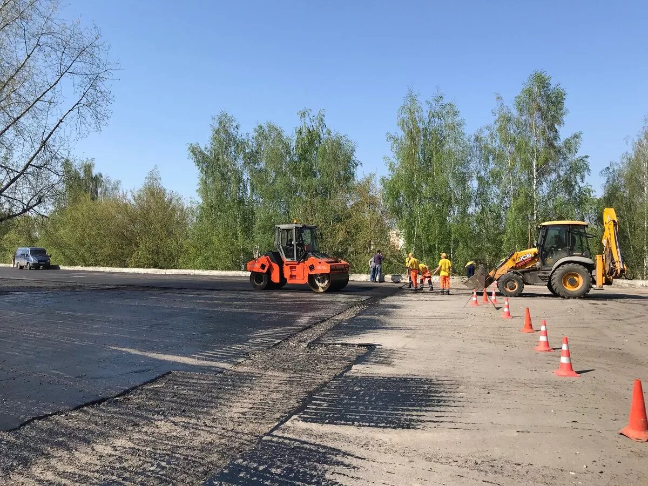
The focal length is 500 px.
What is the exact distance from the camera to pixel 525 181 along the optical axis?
35.0m

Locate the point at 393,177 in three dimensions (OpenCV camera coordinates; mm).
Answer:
(5181, -4861, 36781)

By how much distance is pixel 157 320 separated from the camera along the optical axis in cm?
1174

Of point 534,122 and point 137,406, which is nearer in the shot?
point 137,406

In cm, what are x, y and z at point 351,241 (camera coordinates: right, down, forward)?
(207, -14, 3772)

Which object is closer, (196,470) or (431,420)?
(196,470)

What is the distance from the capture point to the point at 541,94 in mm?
34562

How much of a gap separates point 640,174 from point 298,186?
26.1 m

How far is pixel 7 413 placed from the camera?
4977 mm

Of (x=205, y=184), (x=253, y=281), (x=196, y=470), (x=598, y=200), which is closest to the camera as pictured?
(x=196, y=470)

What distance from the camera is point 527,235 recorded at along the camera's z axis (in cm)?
3366

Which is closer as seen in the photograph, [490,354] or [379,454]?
[379,454]

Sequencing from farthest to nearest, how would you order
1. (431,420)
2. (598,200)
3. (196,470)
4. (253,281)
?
1. (598,200)
2. (253,281)
3. (431,420)
4. (196,470)

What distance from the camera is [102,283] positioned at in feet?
83.8

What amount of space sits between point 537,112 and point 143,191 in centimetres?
3438

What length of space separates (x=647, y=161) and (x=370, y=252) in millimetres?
20875

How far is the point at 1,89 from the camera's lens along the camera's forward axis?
1861cm

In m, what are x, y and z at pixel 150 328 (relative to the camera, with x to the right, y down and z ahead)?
(-3.68, 1.82, 10.55)

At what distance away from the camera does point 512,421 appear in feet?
15.6

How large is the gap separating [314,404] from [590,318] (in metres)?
9.61

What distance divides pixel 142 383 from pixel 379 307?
30.7 ft

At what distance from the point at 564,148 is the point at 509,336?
2924cm

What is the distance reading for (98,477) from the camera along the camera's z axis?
3541 mm
